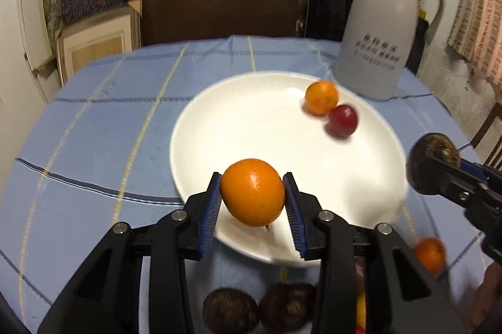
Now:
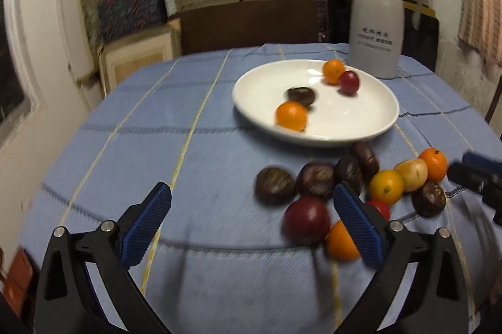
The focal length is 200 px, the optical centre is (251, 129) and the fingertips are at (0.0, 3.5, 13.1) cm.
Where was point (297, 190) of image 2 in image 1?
[259, 318]
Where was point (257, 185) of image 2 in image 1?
[206, 317]
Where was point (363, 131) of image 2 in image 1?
[356, 212]
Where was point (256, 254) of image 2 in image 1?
out of view
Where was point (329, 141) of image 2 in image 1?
[304, 263]
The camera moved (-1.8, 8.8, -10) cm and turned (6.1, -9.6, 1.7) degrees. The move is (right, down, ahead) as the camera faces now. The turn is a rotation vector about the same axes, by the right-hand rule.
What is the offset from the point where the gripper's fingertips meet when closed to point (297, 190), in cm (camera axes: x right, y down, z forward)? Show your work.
Match in image 1: (259, 318)
Lens distortion: too large to triangulate
Depth by eye ≈ 17.7 cm
Right of the camera ≈ 4.2 cm
Down from the camera ≈ 5.7 cm
From the fingertips = (right, down, depth) - fingertips = (4.2, 5.7, 17.7) - (0.0, 3.5, 13.1) = (4.2, 2.2, 4.6) cm
If I closed now, would that point be between the fingertips? no
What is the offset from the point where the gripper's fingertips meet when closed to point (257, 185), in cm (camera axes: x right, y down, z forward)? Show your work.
Match in image 1: (206, 317)
Lens distortion: too large to triangulate
Depth by eye ≈ 17.5 cm
Right of the camera ≈ 0.5 cm
Down from the camera ≈ 5.1 cm
From the fingertips = (right, down, depth) - fingertips = (0.5, 5.1, 17.5) - (0.0, 3.5, 13.1) = (0.5, 1.6, 4.4) cm
If I closed now, would that point be between the fingertips? no
